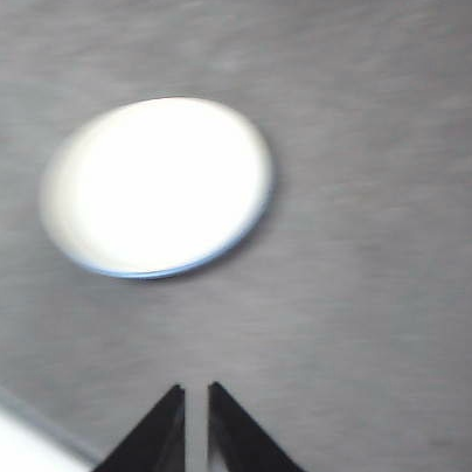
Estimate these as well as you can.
Question: Camera-to-white plate seen at <155, 185> range? [mm] No need to be exact.
Answer: ~518 mm

Question: The blue plate seen at <214, 255> — depth? [mm] No need to be exact.
Answer: ~462 mm

Question: I want to know how far the white plate seen at <155, 185> is from the blue plate seen at <214, 255>. [mm] No need to be exact.
Answer: ~106 mm

